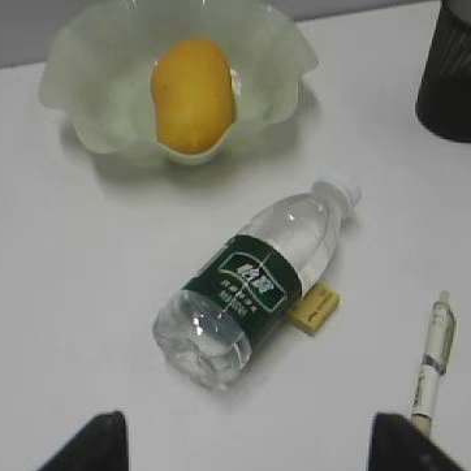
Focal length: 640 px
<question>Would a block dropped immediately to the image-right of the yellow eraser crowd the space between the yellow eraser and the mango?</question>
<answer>No.</answer>
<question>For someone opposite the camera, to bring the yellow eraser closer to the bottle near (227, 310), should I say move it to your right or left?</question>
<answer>Right.</answer>
